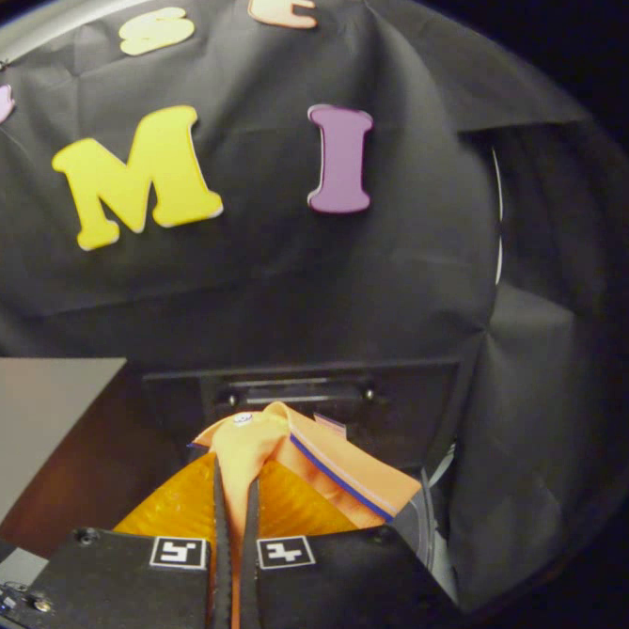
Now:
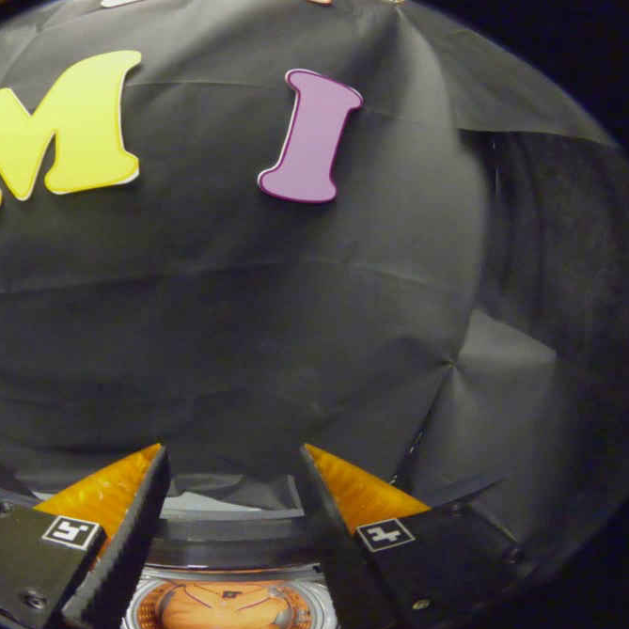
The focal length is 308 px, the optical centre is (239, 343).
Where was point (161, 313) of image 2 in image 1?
[252, 306]
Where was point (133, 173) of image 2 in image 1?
[219, 207]
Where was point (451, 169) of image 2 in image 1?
[457, 166]
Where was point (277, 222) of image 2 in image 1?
[329, 230]
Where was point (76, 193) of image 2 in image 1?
[180, 225]
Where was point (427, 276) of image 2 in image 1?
[452, 259]
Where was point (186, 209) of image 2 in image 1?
[260, 228]
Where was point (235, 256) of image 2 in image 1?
[302, 259]
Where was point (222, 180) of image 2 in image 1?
[281, 203]
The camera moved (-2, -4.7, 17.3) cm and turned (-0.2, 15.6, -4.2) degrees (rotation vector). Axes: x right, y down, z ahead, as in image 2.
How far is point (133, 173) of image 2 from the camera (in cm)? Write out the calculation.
Same point in image 1: (219, 207)
Lens distortion: too large to triangulate
Depth by eye: about 35.2 cm
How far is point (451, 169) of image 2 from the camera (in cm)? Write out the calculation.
Same point in image 1: (457, 166)
Lens distortion: too large to triangulate
Depth by eye: about 35.6 cm
